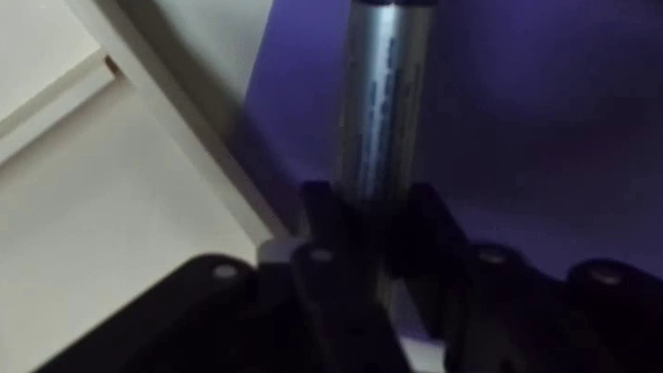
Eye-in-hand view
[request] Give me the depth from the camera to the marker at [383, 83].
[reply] 15.4 cm
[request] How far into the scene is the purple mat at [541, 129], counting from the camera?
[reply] 23.2 cm
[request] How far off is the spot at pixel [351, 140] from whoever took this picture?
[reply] 16.1 cm
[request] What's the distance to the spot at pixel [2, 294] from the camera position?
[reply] 22.7 cm
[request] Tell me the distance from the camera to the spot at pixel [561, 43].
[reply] 22.1 cm
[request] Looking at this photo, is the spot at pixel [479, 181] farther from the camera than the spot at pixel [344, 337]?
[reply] Yes
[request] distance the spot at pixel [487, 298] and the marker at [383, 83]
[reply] 5.7 cm
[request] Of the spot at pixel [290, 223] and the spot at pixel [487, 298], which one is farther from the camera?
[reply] The spot at pixel [290, 223]
